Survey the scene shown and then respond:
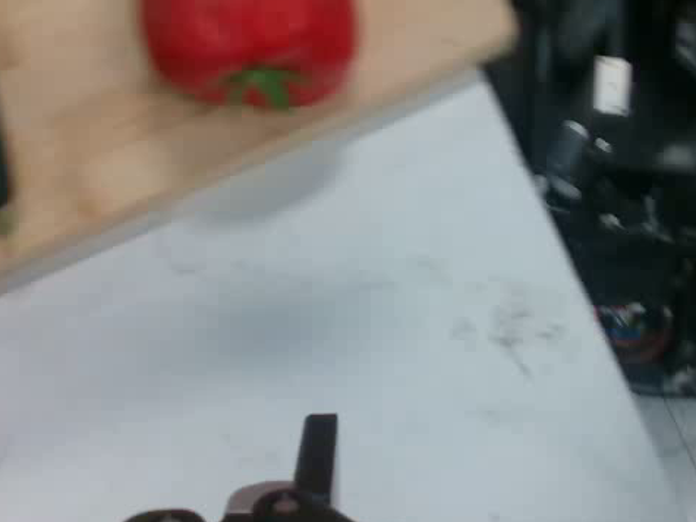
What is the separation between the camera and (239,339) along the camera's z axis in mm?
355

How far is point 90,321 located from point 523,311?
0.173 meters

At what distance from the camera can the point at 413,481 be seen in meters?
0.344

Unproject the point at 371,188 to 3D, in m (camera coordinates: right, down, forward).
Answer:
(0.010, -0.030, 0.366)

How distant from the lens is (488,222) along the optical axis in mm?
364

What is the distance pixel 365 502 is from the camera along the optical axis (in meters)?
0.343

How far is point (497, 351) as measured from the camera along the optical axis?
13.94 inches

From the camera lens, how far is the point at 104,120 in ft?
1.194

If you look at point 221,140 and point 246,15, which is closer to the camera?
point 246,15

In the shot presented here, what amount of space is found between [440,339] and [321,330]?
4.8 cm

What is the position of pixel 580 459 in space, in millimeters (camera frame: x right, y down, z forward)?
(92, 79, 347)

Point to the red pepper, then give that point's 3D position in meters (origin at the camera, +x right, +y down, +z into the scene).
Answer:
(248, 12), at (-0.035, -0.088, 0.319)

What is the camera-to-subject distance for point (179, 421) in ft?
1.144

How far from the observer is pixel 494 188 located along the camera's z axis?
366mm

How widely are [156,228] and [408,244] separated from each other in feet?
0.335

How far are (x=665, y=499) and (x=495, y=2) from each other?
0.215 metres
